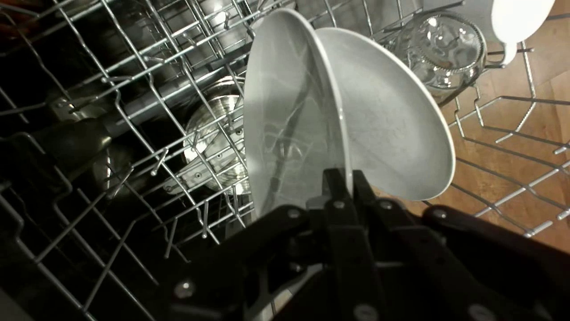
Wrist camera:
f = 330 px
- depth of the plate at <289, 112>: 23.5cm
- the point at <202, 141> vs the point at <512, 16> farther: the point at <202, 141>
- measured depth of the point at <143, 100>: 35.3cm
